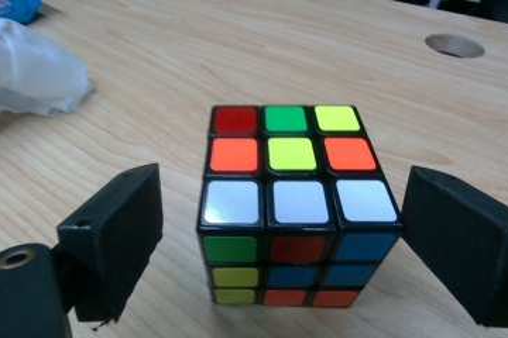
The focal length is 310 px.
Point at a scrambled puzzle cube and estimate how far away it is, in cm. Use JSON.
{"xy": [299, 220], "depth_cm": 7.3}
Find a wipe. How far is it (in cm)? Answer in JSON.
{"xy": [17, 75], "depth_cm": 17.9}
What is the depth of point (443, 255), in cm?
7.8
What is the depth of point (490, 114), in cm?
20.7
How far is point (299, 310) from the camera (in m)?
0.120
